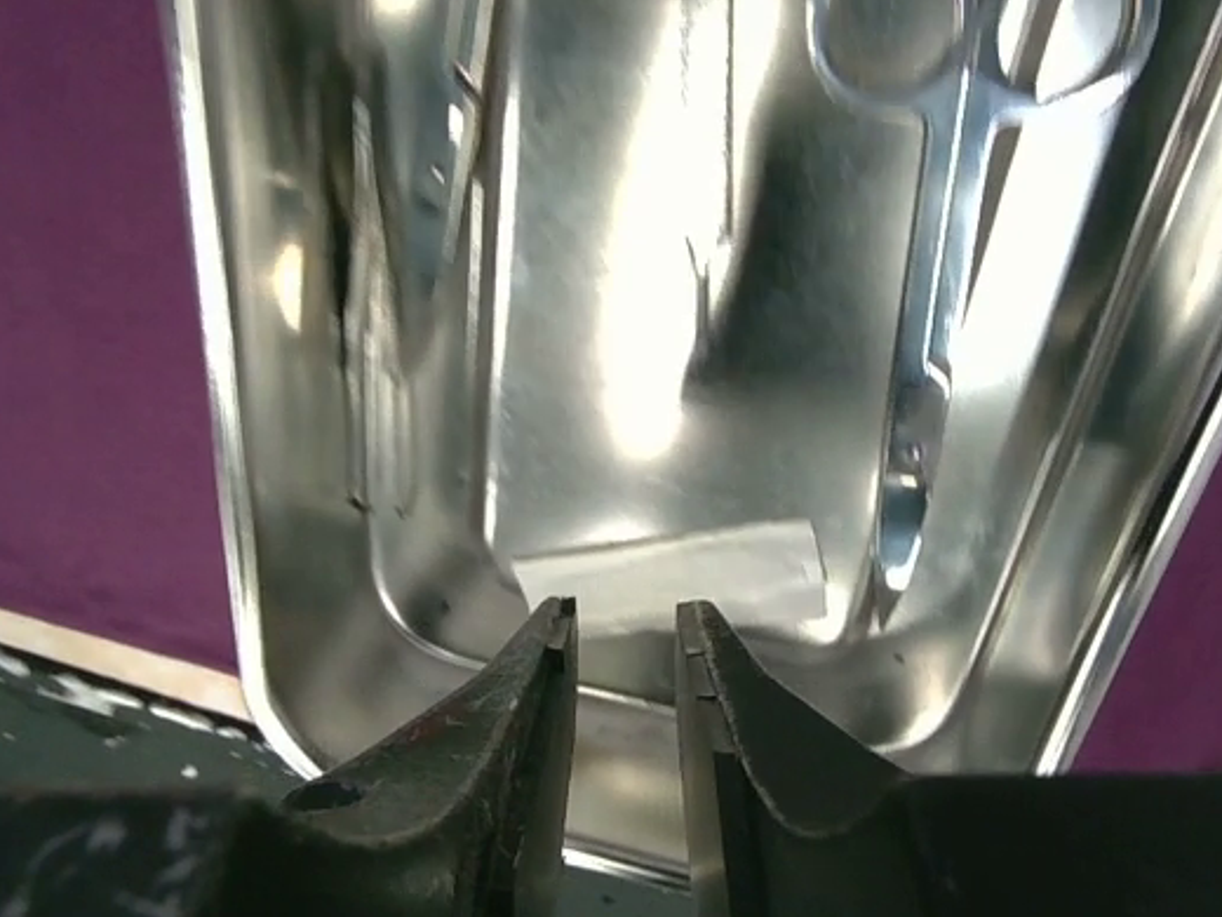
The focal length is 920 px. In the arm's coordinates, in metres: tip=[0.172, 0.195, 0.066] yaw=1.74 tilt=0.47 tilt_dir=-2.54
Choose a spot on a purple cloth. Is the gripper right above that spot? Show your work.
Purple cloth: pixel (57, 497)
Where the gripper would land: (685, 471)
Offset right in the picture ≈ -0.166 m
Offset up in the picture ≈ -0.025 m
Picture right, in the arm's axes = (cos(yaw), sin(yaw)) = (cos(1.74), sin(1.74)) = (-0.168, 0.986)
Picture up, in the arm's axes = (-sin(yaw), cos(yaw)) = (-0.986, -0.168)
Move = offset right * picture right + offset up * picture up = -0.166 * (-0.168, 0.986) + (-0.025) * (-0.986, -0.168) = (0.053, -0.159) m
Target = tip + move = (0.172, 0.195) + (0.053, -0.159) = (0.225, 0.036) m
Length of the move = sqrt(0.053^2 + (-0.159)^2) = 0.168 m
Lined up (within 0.02 m)? 0.168 >= 0.02, so no
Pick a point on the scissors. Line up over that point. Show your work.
Scissors: pixel (967, 97)
Where the gripper would land: (685, 471)
Offset right in the picture ≈ 0.047 m
Offset up in the picture ≈ 0.076 m
Picture right, in the arm's axes = (cos(yaw), sin(yaw)) = (cos(1.74), sin(1.74)) = (-0.168, 0.986)
Picture up, in the arm's axes = (-sin(yaw), cos(yaw)) = (-0.986, -0.168)
Move = offset right * picture right + offset up * picture up = 0.047 * (-0.168, 0.986) + 0.076 * (-0.986, -0.168) = (-0.083, 0.034) m
Target = tip + move = (0.172, 0.195) + (-0.083, 0.034) = (0.089, 0.229) m
Length of the move = sqrt((-0.083)^2 + 0.034^2) = 0.090 m
Lined up to begin with (within 0.02 m)? 0.090 >= 0.02, so no
